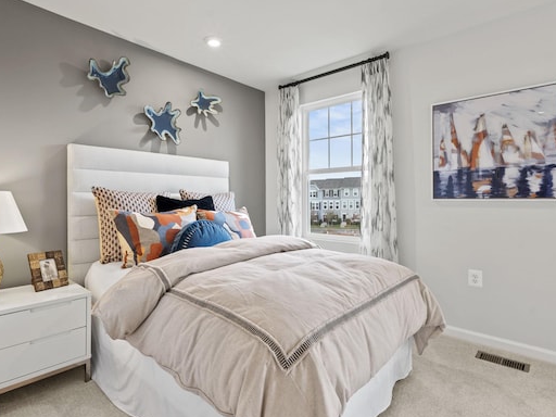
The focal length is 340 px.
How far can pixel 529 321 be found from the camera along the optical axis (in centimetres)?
253

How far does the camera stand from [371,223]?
318cm

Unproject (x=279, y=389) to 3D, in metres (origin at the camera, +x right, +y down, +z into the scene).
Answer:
(0.00, 0.56, 1.05)

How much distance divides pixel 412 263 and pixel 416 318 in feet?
4.09

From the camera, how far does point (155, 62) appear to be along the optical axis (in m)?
2.97

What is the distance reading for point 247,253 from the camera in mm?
1923

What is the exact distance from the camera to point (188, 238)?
211cm

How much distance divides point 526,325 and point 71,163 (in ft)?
11.5

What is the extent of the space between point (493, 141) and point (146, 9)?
2.74m

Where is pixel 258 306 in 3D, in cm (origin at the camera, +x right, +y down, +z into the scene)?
(-7, 37, 129)

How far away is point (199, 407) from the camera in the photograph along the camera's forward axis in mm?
1390

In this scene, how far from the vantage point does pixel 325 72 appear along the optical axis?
3.51 m

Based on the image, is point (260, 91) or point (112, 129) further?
point (260, 91)

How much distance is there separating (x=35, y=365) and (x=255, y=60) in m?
2.91

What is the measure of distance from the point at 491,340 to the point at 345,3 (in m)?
2.72

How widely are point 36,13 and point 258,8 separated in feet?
5.08

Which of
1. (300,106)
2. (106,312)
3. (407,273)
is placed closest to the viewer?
(106,312)

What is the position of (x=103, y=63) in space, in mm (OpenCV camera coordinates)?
(-1399, -1163, 2623)

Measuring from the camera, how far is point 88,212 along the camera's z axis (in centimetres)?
243

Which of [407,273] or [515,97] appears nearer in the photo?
[407,273]

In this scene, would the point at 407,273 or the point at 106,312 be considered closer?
the point at 106,312

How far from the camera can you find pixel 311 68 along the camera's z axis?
3.45m

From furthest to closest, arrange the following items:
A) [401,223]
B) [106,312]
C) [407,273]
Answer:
1. [401,223]
2. [407,273]
3. [106,312]
